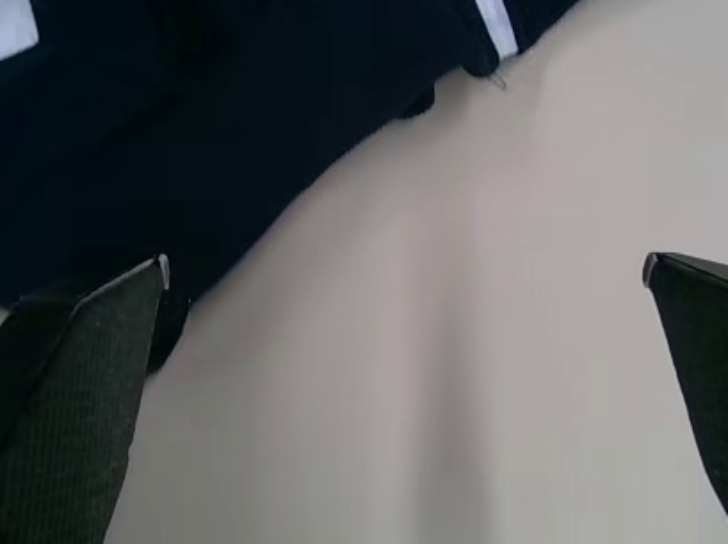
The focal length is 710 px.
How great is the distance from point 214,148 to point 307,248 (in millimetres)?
36

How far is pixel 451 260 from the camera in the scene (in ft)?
0.60

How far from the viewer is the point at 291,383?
6.55 inches

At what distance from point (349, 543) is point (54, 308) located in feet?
0.33

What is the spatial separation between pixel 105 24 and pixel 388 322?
103mm

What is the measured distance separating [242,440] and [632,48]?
6.57 inches

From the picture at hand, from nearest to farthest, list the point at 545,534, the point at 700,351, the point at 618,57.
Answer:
1. the point at 700,351
2. the point at 545,534
3. the point at 618,57

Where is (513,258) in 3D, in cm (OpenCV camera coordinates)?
(3.9, -0.4, 18.5)

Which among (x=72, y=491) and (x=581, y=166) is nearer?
(x=72, y=491)

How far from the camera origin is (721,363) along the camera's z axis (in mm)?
85

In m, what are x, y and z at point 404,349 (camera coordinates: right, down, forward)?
(0.010, 0.019, 0.172)

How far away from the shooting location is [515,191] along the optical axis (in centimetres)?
19.4

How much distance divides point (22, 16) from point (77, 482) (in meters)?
0.14

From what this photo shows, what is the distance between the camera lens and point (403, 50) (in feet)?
0.55

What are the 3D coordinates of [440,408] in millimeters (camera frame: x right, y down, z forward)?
(18, 32, 167)

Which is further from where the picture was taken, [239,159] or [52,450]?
[239,159]

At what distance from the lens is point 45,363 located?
66 mm

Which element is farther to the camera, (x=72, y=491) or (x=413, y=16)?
(x=413, y=16)

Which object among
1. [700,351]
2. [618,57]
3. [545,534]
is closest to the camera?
[700,351]

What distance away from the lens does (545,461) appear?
0.16 m

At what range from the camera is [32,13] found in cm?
17.3

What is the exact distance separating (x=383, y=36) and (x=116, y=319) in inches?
4.28

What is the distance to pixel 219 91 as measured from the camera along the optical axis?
16.4 centimetres
